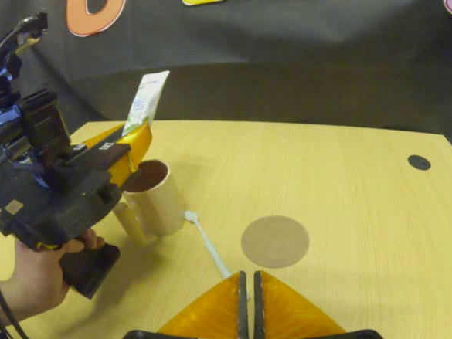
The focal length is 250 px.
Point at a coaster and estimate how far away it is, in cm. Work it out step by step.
Position in the image: (274, 241)
Edge pixels: (241, 242), (309, 242)
Span in the image = 309 - 241 = 68 px
Physical span ≈ 9.3 cm
Distance from the camera = focal length · physical span / span in the image = 250 · 9.3 / 68 = 34.2 cm
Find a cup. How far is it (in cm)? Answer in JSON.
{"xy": [152, 195], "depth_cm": 28.8}
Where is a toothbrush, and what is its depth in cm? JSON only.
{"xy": [209, 246], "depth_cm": 32.3}
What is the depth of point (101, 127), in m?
0.660
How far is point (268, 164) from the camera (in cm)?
46.6
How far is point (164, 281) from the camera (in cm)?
27.7
